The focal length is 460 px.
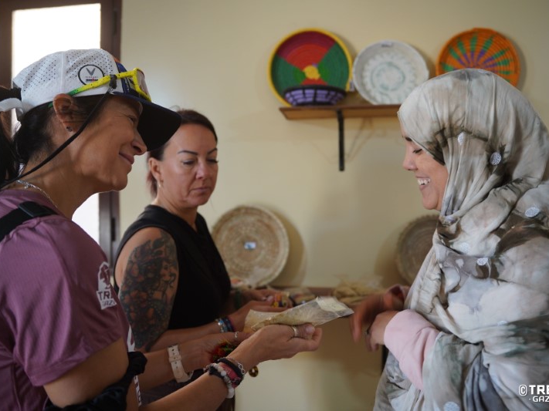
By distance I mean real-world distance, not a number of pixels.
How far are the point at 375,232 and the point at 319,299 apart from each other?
1.24m

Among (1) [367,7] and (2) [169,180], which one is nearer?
(2) [169,180]

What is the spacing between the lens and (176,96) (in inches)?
109

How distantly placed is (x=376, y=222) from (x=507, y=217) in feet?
5.02

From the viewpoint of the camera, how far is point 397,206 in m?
2.56

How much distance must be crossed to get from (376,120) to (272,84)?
61 cm

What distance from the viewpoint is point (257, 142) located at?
8.80ft

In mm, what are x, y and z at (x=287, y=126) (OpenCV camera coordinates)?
(75, -453, 2643)

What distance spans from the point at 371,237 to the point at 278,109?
90 cm

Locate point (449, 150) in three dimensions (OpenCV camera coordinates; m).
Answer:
(0.43, -0.14, 1.14)

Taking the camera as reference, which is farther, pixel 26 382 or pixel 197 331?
pixel 197 331

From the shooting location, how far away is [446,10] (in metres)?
2.46

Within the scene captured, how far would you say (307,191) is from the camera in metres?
2.64

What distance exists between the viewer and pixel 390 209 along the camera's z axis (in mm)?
2563

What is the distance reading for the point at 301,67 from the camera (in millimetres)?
2593

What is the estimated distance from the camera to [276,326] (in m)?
1.29

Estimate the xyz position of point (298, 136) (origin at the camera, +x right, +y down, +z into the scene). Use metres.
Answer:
(0.14, -0.39, 2.64)

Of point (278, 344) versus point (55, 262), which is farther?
point (278, 344)

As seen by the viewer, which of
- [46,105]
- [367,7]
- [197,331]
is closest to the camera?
[46,105]

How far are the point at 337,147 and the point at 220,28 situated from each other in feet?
3.17

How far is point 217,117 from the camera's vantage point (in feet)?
8.91

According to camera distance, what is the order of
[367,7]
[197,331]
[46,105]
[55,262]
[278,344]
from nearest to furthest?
[55,262], [46,105], [278,344], [197,331], [367,7]

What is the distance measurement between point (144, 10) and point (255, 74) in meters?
0.78
